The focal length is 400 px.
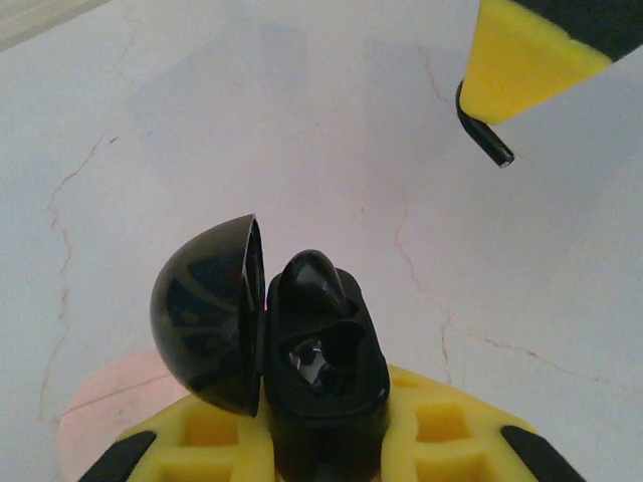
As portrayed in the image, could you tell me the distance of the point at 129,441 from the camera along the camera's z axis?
0.060m

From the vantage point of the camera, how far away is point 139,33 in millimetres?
395

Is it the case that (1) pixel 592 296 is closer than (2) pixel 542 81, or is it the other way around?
(2) pixel 542 81

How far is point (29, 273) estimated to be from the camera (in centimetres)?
20.2

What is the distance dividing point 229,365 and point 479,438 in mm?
40

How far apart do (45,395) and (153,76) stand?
26.7 cm

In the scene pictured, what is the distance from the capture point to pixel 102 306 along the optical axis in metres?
0.186

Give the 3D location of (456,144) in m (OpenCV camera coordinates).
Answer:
(0.084, -0.059, 0.247)

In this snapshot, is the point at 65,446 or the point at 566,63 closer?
the point at 566,63

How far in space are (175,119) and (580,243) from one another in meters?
0.267

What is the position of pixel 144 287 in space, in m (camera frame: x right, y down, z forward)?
(-0.087, 0.024, 0.191)

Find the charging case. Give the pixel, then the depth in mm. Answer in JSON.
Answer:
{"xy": [323, 351], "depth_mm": 71}

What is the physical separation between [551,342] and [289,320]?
13.3 centimetres

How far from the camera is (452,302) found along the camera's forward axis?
17.5 cm

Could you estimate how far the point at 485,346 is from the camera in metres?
0.161

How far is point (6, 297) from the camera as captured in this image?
193 millimetres

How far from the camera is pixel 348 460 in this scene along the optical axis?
61mm

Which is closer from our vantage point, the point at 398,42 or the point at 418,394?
the point at 418,394
